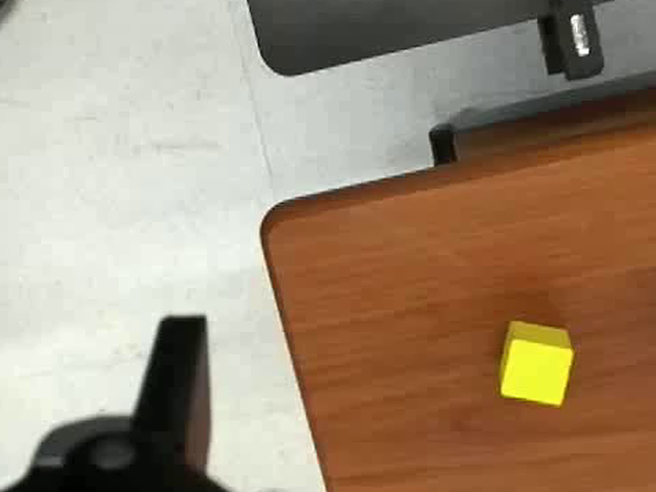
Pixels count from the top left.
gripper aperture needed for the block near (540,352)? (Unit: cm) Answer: For the block near (540,352), the width is 3.3cm.
